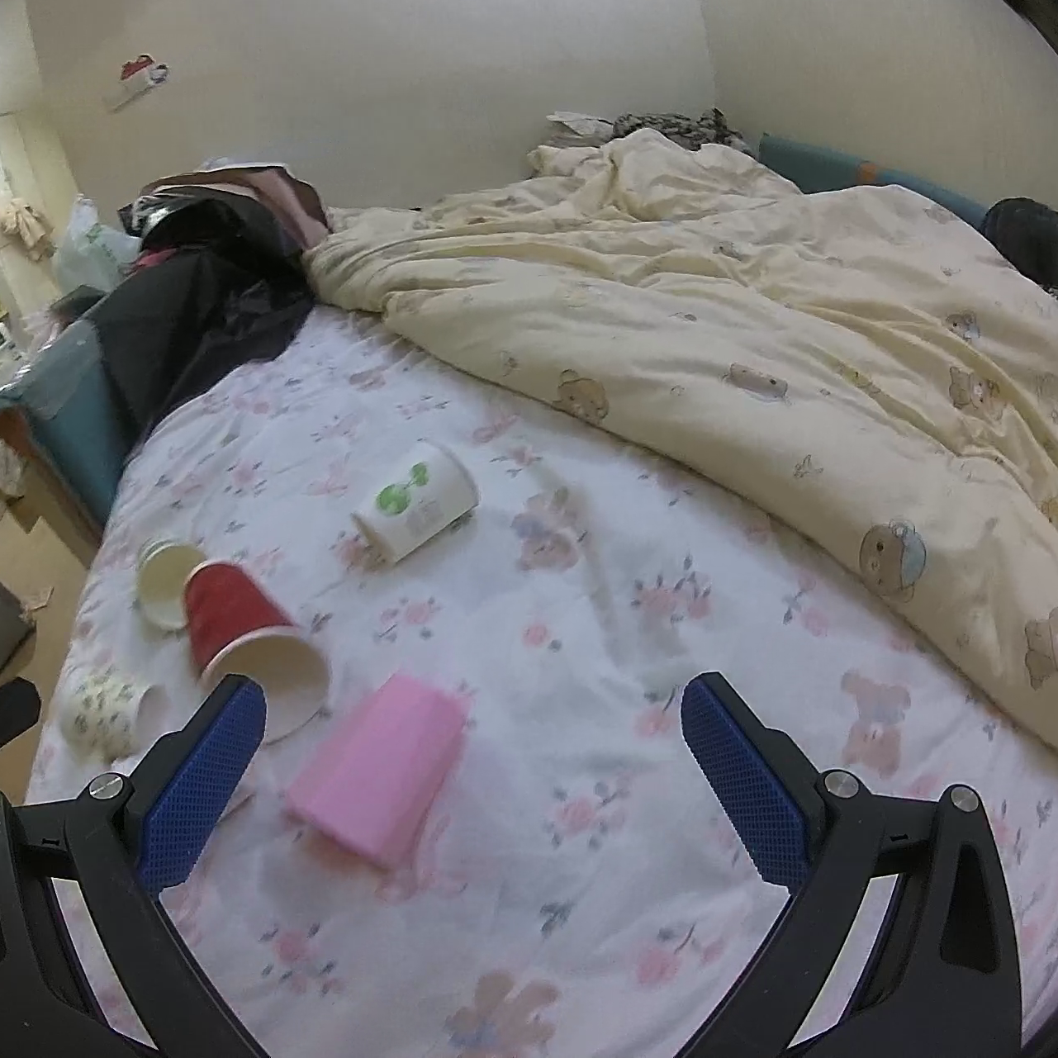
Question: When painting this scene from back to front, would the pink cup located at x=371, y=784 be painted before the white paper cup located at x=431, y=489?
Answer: No.

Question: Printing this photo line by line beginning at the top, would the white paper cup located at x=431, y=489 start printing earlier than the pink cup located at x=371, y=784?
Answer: Yes.

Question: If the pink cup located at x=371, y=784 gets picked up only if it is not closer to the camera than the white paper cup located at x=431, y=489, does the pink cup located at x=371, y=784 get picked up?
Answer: No.

